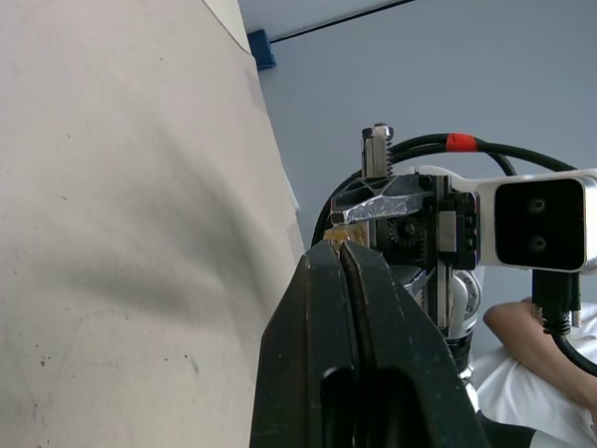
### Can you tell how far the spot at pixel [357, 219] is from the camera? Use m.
about 0.128 m

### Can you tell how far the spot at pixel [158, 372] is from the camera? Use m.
about 0.159 m

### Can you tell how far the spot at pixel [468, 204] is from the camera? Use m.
about 0.182 m

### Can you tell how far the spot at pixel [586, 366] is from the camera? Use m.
about 0.194 m

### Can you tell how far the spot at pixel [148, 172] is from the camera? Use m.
about 0.201 m

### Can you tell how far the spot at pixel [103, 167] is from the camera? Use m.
about 0.163 m

